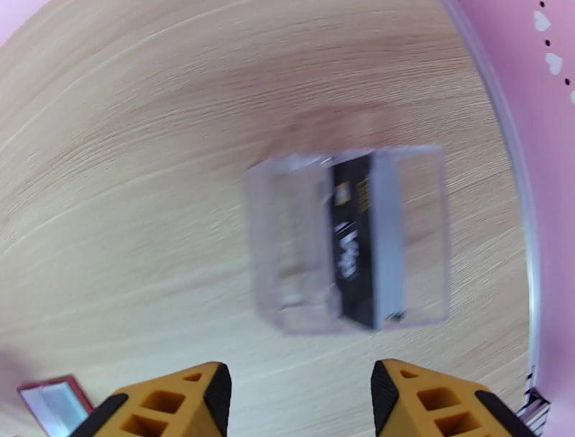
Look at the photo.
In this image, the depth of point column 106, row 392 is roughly 210 millimetres.
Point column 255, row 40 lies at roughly 207 millimetres from the camera.
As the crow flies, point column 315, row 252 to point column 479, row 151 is 167 millimetres.
